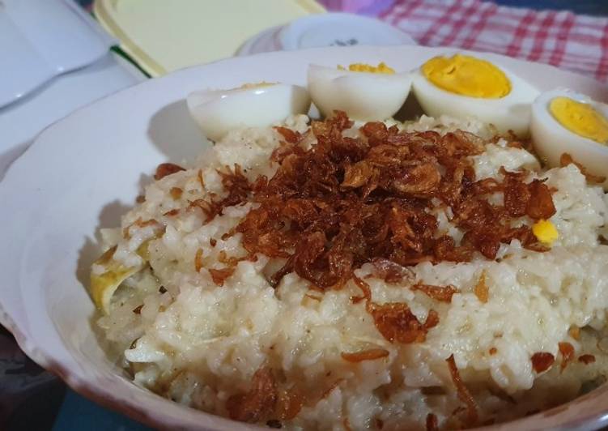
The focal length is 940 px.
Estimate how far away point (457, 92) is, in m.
0.387
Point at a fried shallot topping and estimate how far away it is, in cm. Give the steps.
Pixel: (375, 202)
Edges: (193, 205), (550, 198)
Apparent span = √((550 − 193)² + (205 − 198)²) = 357 px
True span ≈ 12.0 cm
Depth = focal length × true span / apparent span = 940 × 12.0 / 357 = 31.6 cm
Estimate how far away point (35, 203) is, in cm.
33.1
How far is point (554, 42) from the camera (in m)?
0.602
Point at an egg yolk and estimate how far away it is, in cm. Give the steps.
Pixel: (467, 76)
Edges: (422, 66), (510, 86)
Apparent span = √((510 − 422)² + (86 − 66)²) = 90 px
True span ≈ 3.8 cm
Depth = focal length × true span / apparent span = 940 × 3.8 / 90 = 39.7 cm
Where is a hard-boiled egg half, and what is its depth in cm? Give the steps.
Pixel: (246, 107)
Edges: (191, 113), (309, 97)
Apparent span = √((309 − 191)² + (113 − 97)²) = 119 px
True span ≈ 4.8 cm
Depth = focal length × true span / apparent span = 940 × 4.8 / 119 = 37.9 cm
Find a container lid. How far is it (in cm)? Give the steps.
Pixel: (326, 34)
Edges: (239, 49), (409, 36)
Apparent span = √((409 − 239)² + (49 − 36)²) = 170 px
True span ≈ 9.8 cm
Depth = focal length × true span / apparent span = 940 × 9.8 / 170 = 54.2 cm
